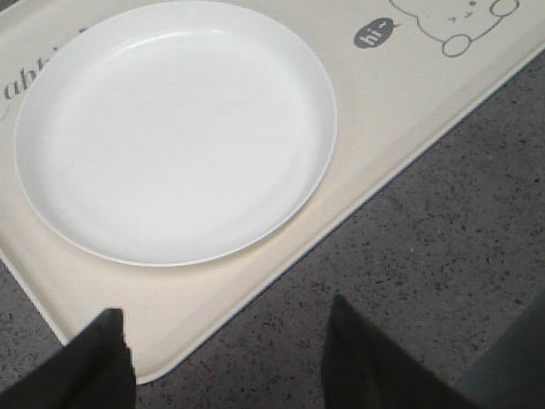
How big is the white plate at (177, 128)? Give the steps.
Real span ~ 18.4 cm
Edges: (16, 133), (335, 133)
Apparent span = 335 - 16 = 319 px
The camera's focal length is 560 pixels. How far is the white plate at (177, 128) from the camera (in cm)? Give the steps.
Depth = focal length * real span / apparent span = 560 * 18.4 / 319 = 32.3 cm
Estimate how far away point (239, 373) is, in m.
0.271
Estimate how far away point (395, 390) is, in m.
0.085
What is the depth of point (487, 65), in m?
0.342
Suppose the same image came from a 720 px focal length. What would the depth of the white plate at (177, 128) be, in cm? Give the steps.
Depth = focal length * real span / apparent span = 720 * 18.4 / 319 = 41.5 cm
